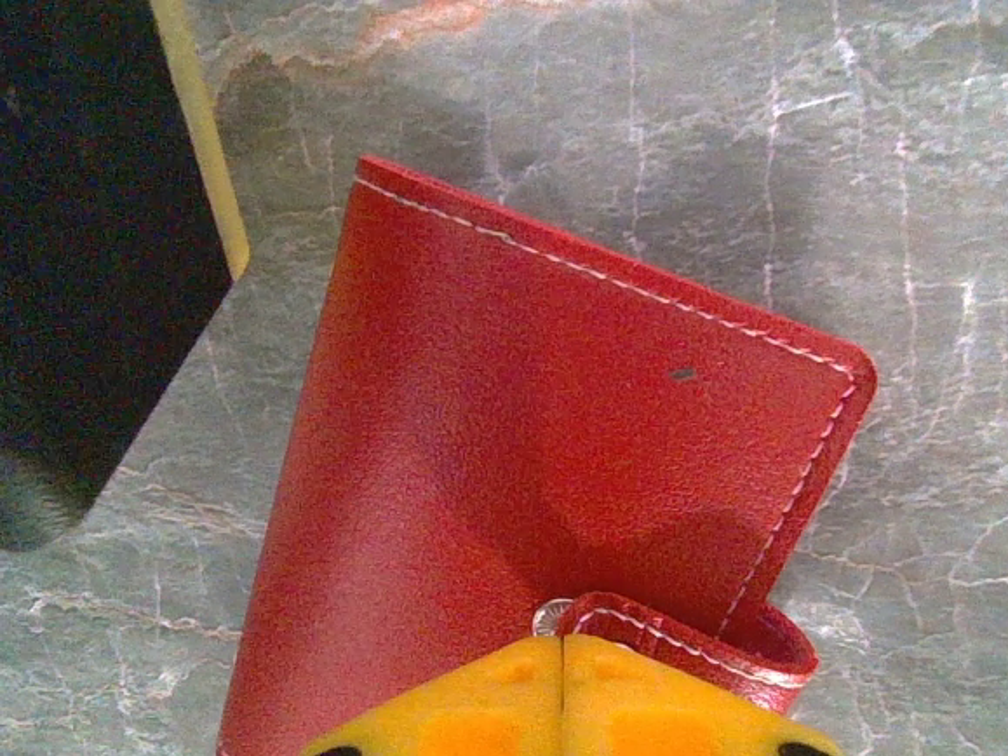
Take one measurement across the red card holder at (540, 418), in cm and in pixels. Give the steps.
True size ≈ 7.5 cm
Edges: (282, 470), (767, 590)
Size in the image = √((767 − 282)² + (590 − 470)²) = 500 px
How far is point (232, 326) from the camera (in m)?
0.12
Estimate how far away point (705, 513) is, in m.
0.09
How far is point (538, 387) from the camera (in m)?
0.09
